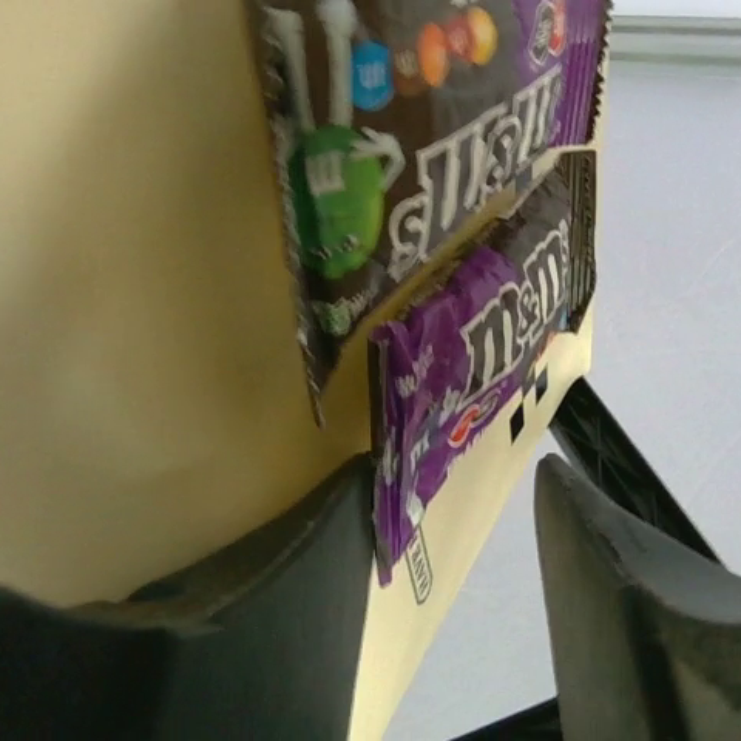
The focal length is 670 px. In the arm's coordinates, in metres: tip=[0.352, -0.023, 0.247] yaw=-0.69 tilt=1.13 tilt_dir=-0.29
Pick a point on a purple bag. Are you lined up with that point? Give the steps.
Purple bag: at (474, 355)
Going straight down, the gripper lands at: (434, 454)
Error right in the image: about 0.011 m
Error up in the image: about 0.021 m
Image right, in the arm's axes = (cos(yaw), sin(yaw)) = (cos(-0.69), sin(-0.69)) = (0.771, -0.637)
Image up, in the arm's axes = (-sin(yaw), cos(yaw)) = (0.637, 0.771)
Move = error right * image right + error up * image up = 0.011 * (0.771, -0.637) + 0.021 * (0.637, 0.771) = (0.022, 0.009) m
New position = tip + move = (0.352, -0.023) + (0.022, 0.009) = (0.374, -0.014) m
Length of the move = sqrt(0.022^2 + 0.009^2) = 0.024 m
Lined up (within 0.02 m)? 0.024 >= 0.02, so no
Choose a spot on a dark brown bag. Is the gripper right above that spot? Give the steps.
Dark brown bag: at (412, 155)
Going straight down, the gripper lands at: (434, 454)
Error right in the image: about -0.011 m
Error up in the image: about 0.068 m
Image right, in the arm's axes = (cos(yaw), sin(yaw)) = (cos(-0.69), sin(-0.69)) = (0.771, -0.637)
Image up, in the arm's axes = (-sin(yaw), cos(yaw)) = (0.637, 0.771)
Move = error right * image right + error up * image up = -0.011 * (0.771, -0.637) + 0.068 * (0.637, 0.771) = (0.035, 0.059) m
New position = tip + move = (0.352, -0.023) + (0.035, 0.059) = (0.387, 0.036) m
Length of the move = sqrt(0.035^2 + 0.059^2) = 0.069 m
Lined up (within 0.02 m)? 0.069 >= 0.02, so no
